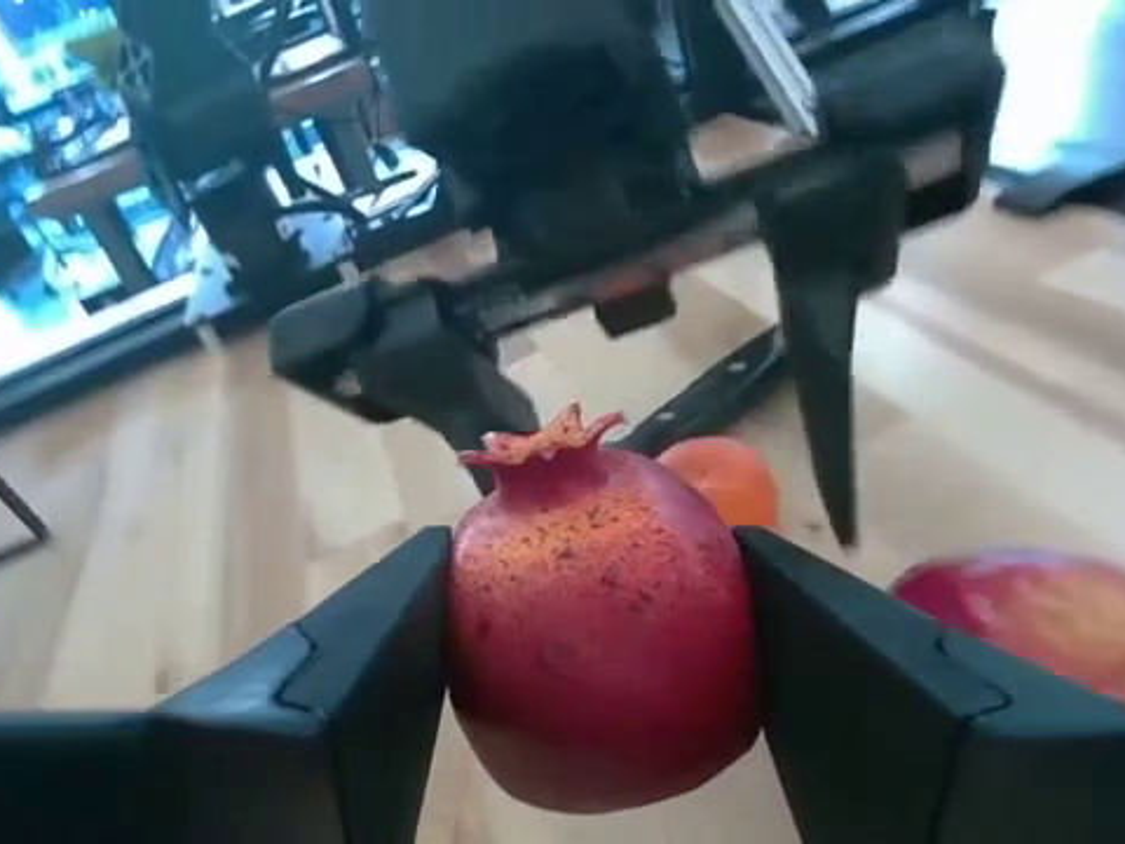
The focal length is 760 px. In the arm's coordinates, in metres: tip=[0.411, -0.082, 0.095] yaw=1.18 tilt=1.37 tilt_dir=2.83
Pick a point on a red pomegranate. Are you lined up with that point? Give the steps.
Red pomegranate: pixel (598, 622)
Going straight down, the gripper lands at: (605, 562)
Gap right in the picture ~ 0.002 m
Gap up in the picture ~ -0.022 m
Picture right, in the arm's axes = (cos(yaw), sin(yaw)) = (cos(1.18), sin(1.18)) = (0.381, 0.925)
Picture up, in the arm's axes = (-sin(yaw), cos(yaw)) = (-0.925, 0.381)
Move = gap right * picture right + gap up * picture up = 0.002 * (0.381, 0.925) + (-0.022) * (-0.925, 0.381) = (0.021, -0.007) m
New position = tip + move = (0.411, -0.082) + (0.021, -0.007) = (0.432, -0.089) m
Distance to move = sqrt(0.021**2 + (-0.007)**2) = 0.022 m
Lined up (within 0.02 m)? 0.022 >= 0.02, so no
